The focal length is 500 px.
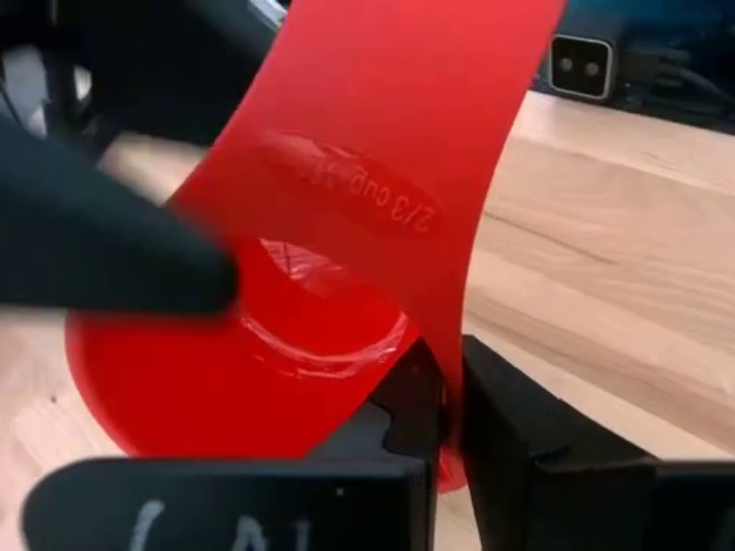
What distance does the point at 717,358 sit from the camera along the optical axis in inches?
9.25

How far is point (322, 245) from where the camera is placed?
8.6 cm

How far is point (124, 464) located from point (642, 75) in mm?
372

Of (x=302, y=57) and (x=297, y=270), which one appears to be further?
(x=297, y=270)

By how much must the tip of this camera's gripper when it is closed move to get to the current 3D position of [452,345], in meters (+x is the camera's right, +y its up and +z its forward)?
(-0.002, 0.007, -0.018)

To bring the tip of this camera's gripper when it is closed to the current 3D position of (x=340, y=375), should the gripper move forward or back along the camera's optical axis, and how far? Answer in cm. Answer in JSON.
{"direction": "forward", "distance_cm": 2.1}

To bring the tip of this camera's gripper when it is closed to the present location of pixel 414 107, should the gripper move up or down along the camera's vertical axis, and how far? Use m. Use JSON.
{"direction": "up", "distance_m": 0.048}

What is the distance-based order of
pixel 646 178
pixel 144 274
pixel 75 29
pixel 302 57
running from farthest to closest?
pixel 646 178
pixel 75 29
pixel 302 57
pixel 144 274

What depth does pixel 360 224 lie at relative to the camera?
0.085m

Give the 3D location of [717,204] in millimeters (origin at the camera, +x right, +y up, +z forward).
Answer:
(205, 42, 274)

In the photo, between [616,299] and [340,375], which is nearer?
[340,375]

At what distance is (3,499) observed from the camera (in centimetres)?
35.6

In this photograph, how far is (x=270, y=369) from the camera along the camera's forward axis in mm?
130

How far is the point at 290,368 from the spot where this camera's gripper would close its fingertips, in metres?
0.044

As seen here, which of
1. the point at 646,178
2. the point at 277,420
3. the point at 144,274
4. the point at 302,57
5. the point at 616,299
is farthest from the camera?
the point at 646,178

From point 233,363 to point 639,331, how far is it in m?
0.221

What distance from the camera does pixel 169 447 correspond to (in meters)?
0.115

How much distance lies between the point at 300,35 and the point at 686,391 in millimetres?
248

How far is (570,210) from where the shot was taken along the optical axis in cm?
30.8

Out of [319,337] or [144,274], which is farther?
[319,337]

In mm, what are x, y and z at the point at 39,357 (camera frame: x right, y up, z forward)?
(-266, -67, 418)

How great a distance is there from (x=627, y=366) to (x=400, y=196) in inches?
8.62

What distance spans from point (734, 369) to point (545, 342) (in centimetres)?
9.1

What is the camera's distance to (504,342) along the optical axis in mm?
281

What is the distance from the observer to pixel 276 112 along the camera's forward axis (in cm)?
8.0

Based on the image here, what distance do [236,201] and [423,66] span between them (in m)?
0.038

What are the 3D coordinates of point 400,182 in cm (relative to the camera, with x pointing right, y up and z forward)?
(0.6, 1.6, 8.4)
